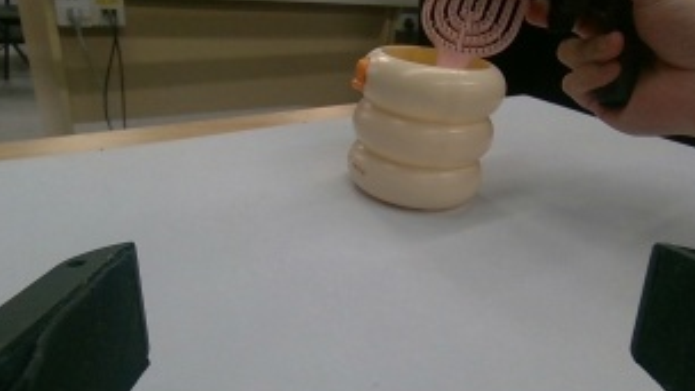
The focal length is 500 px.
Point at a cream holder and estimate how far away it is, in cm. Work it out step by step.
Position in the image: (421, 117)
Edge pixels: (356, 113), (489, 144)
Size in pixels = √((489 - 356)² + (144 - 113)²) = 137 px
Actual size ≈ 9.7 cm
Distance = focal length × actual size / size in pixels = 500 × 9.7 / 137 = 35.4 cm
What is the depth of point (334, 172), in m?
0.411
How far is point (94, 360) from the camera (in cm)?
7.4
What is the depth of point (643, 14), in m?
0.295
